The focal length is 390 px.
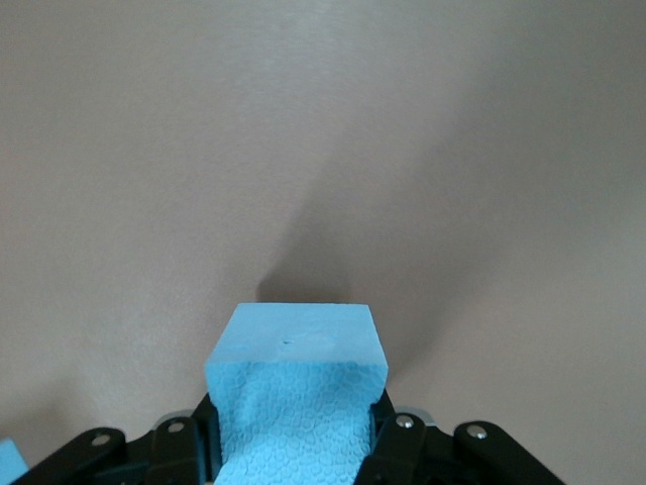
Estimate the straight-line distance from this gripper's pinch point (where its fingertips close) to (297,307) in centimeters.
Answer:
3.3

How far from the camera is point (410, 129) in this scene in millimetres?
177

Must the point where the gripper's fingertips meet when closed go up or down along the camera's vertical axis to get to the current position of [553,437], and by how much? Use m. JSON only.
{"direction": "down", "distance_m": 0.041}

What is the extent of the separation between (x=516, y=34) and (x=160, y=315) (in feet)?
0.687

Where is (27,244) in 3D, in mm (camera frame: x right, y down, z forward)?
(-143, 0, 186)

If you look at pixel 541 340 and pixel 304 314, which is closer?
pixel 304 314

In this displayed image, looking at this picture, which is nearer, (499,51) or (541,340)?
(499,51)

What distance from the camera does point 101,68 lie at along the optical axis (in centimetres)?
17.3

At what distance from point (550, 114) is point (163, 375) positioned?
8.83 inches

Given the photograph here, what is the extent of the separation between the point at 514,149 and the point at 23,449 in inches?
11.45

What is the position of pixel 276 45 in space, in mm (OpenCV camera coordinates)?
(-22, -87, 171)

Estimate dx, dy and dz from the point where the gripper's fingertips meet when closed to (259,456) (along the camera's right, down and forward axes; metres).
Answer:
(-0.011, 0.011, -0.034)

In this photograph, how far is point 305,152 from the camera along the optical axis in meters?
0.179

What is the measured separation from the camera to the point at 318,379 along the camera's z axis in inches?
5.02

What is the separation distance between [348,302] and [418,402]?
0.211ft

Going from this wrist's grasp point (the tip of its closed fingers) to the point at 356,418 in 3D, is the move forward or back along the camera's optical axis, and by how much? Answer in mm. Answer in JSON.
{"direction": "back", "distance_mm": 35}

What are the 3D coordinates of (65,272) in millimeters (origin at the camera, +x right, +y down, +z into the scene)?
(-127, 14, 188)

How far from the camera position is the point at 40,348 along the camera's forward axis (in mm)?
195

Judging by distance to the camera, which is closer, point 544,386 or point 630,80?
point 630,80

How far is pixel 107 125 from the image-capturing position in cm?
17.7

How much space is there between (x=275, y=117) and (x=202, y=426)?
12.8cm

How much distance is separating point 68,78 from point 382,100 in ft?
0.465

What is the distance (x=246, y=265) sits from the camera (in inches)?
7.38

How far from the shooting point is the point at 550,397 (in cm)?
19.8

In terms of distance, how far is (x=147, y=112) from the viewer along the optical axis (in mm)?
176
